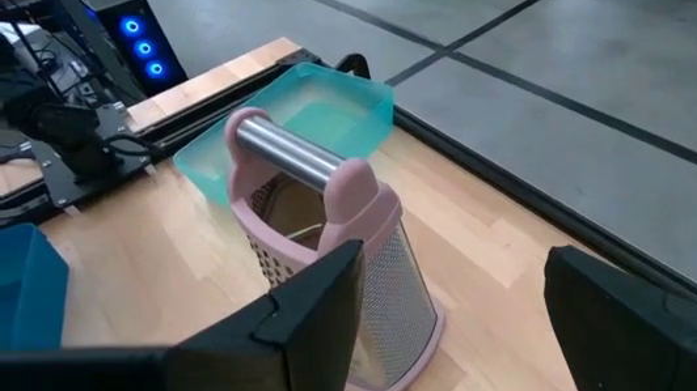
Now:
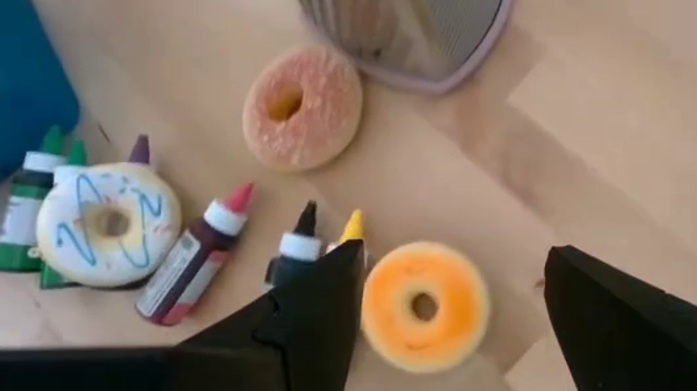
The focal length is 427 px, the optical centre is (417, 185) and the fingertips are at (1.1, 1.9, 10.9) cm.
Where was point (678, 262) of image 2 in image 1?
out of view
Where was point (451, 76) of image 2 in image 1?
[389, 389]
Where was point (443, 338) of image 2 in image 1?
out of view
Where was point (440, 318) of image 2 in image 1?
out of view
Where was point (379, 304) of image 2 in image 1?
out of view
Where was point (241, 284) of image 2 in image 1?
out of view
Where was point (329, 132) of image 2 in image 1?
out of view
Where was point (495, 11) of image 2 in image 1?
[427, 340]
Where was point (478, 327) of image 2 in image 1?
out of view
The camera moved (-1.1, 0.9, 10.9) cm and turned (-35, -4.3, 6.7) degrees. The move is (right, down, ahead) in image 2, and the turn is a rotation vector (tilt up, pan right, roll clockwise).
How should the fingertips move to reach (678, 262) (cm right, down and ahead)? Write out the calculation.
In image 1: out of view, so can't triangulate
Depth ≈ 26.2 cm
Right of the camera ≈ 16.2 cm
Down from the camera ≈ 4.8 cm
Offset = (right, down, depth) − fingertips = (16.2, 4.8, 26.2) − (1.1, 1.9, 10.9) = (15.1, 2.9, 15.3) cm
Would the fingertips close on that exact spot? no
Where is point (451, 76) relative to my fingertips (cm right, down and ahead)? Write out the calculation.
In image 1: (389, 389)
Lens distortion: small
Without the rotation = (389, 389) rotated by (35, 4.3, -6.7) degrees = (430, 114)
Parallax in y = 114 − 76 = 38 px
Pixels from centre = 114 − 185 = -71 px
Depth = (focal length × move down − pixels from centre × move ahead) ÷ parallax = (427 × 0.9 − (-71) × 10.9) ÷ 38 = (384.3 − (-773.9)) ÷ 38 = 1158.2 ÷ 38 = 30.5 cm
Right of the camera = (x − centre x) × depth ÷ focal length = (451 − 417) × 30.5 ÷ 427 = 2.4 cm
Down from the camera = (y − centre y) × depth ÷ focal length = (76 − 185) × 30.5 ÷ 427 = -7.8 cm
Offset = (right, down, depth) − fingertips = (2.4, -7.8, 30.5) − (1.1, 1.9, 10.9) = (1.3, -9.7, 19.6) cm
Would the fingertips close on that exact spot? no
